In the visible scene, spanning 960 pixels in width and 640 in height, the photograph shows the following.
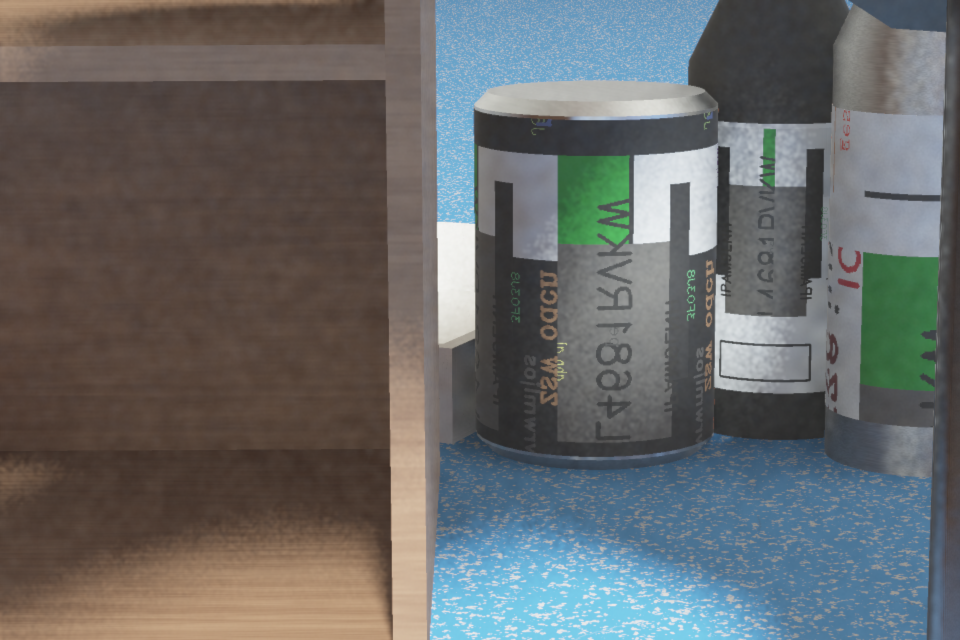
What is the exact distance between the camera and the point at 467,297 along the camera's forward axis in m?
0.96

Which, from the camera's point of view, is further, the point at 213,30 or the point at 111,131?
the point at 111,131

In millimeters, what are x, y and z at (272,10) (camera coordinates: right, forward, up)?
(-54, 610, 81)

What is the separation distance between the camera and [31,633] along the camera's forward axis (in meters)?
0.53

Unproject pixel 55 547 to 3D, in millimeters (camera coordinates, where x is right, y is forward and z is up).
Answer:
(-108, 597, -58)

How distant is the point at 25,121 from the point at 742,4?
221 mm

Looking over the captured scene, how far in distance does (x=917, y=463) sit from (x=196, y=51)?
0.29 m

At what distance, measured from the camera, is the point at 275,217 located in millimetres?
682

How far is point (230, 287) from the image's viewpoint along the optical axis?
0.69 m

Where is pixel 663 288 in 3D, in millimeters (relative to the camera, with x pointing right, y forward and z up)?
(54, 689, 9)

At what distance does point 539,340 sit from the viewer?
0.69m

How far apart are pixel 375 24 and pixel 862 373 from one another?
212 mm

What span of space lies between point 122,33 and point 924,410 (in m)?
0.28

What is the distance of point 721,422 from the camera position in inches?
29.14

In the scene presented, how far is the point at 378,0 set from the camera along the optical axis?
65.2cm

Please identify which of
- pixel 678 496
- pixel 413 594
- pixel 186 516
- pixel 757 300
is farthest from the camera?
pixel 757 300

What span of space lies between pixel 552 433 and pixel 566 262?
0.170 ft

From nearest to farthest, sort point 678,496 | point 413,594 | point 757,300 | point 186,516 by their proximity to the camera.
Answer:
point 413,594 → point 186,516 → point 678,496 → point 757,300

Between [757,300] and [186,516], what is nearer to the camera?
[186,516]

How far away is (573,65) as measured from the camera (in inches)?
82.19

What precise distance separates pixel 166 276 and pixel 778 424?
0.20m

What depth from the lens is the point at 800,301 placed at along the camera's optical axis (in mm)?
725
